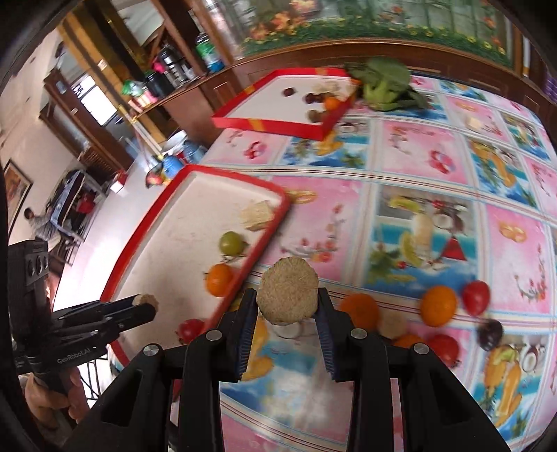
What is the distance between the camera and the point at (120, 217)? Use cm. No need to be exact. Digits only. 199
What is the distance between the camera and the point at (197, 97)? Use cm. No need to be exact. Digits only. 110
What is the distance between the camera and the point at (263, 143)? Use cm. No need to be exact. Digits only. 34
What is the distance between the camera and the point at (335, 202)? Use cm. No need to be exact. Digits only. 24
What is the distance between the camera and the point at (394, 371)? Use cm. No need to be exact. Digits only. 6
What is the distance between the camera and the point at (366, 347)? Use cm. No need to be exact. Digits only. 7
